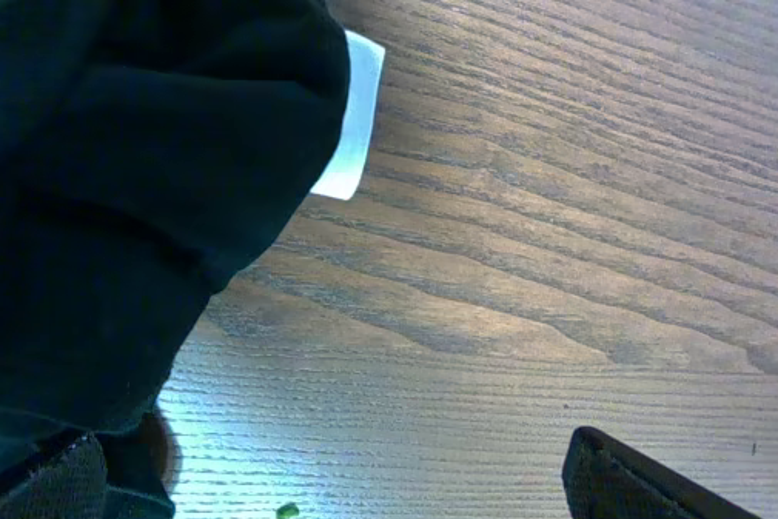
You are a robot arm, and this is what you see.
Project the fingertip-to-dark garment seen at column 82, row 143 vector onto the approach axis: how long is it?
(A) 49 mm
(B) 29 mm
(C) 17 mm
(A) 49 mm
For a straight-on approach to the dark garment seen at column 82, row 143, what lateral and vertical repositioning does the gripper need first?
(A) left by 56 mm, down by 49 mm
(B) right by 56 mm, down by 49 mm
(C) right by 56 mm, up by 49 mm
(D) left by 56 mm, up by 49 mm
(D) left by 56 mm, up by 49 mm
